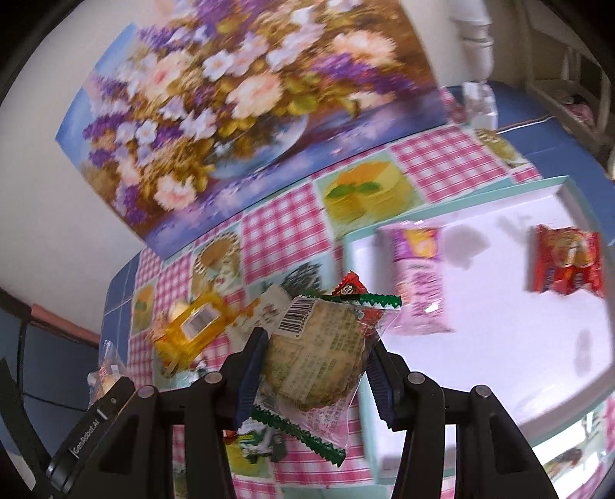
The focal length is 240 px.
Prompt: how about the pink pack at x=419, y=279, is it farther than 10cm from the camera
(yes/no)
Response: yes

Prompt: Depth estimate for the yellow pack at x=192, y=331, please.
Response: 24.9cm

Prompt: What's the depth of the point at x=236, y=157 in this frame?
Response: 29.8cm

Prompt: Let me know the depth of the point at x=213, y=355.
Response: 27.8cm

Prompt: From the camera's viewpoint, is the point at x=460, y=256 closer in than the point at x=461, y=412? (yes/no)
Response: no

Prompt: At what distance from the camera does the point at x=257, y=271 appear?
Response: 29.7cm

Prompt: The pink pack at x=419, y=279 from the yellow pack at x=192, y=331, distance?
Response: 24.7cm

